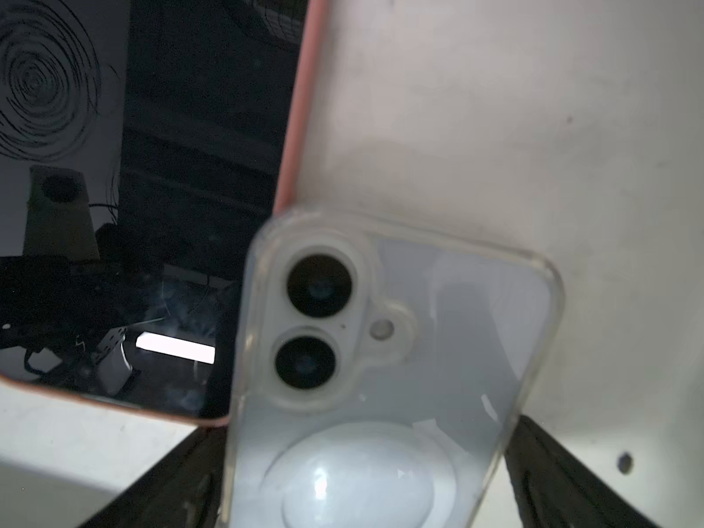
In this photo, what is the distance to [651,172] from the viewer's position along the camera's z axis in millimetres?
73

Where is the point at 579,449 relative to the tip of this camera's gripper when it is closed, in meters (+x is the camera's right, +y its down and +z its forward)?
(0.071, 0.008, 0.000)

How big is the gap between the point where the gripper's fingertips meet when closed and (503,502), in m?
0.057

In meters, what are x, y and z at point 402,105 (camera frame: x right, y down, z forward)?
(0.013, -0.037, 0.073)

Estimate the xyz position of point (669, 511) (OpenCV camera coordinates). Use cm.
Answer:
(11.0, 8.0, 9.6)

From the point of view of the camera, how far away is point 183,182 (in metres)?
0.077

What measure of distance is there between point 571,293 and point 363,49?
0.275ft

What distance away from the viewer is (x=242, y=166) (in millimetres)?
75

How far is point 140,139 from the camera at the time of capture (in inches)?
2.99

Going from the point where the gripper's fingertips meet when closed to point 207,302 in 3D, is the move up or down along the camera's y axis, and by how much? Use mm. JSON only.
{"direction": "up", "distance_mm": 40}

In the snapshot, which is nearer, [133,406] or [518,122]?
[518,122]

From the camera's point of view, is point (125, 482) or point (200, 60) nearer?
point (200, 60)

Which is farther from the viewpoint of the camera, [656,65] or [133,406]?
[133,406]

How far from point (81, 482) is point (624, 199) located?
0.197 m

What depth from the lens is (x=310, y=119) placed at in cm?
7.6

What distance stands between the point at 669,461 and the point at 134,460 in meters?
0.183

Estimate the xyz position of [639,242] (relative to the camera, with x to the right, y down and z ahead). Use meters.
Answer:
(0.080, -0.006, 0.077)

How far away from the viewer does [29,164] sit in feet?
0.259

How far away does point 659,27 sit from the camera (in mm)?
65

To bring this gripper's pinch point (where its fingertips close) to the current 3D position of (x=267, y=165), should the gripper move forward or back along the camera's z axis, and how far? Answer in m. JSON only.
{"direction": "back", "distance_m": 0.020}

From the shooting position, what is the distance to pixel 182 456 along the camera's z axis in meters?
0.077

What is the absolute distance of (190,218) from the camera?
0.080m

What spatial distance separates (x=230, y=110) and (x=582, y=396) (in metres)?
0.128

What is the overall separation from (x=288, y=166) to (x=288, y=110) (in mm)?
12

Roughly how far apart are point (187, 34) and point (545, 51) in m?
0.083
